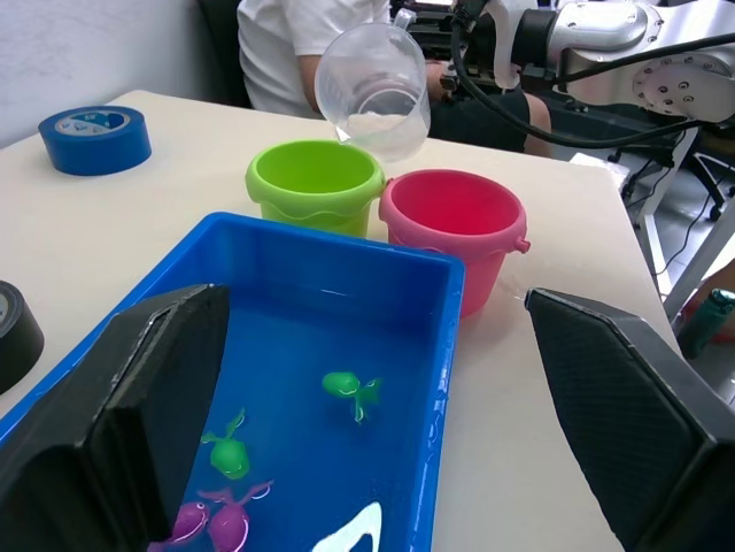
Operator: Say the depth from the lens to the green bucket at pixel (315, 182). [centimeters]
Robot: About 43.8 cm.
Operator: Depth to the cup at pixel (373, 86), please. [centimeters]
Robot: About 41.4 cm.
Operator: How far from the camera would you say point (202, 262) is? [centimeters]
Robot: About 32.3 cm.
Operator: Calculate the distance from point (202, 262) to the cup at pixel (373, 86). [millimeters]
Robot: About 225 mm.
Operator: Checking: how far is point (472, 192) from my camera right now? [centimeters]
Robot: About 39.4 cm.
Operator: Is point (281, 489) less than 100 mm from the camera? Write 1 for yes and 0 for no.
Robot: 0
